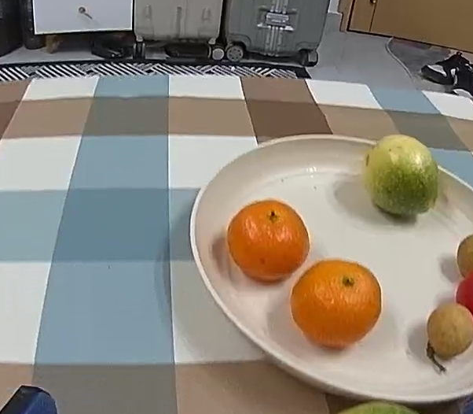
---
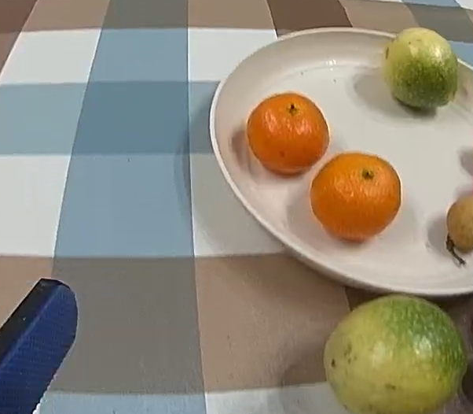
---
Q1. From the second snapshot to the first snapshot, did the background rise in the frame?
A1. no

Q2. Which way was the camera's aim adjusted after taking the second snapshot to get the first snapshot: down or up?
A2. up

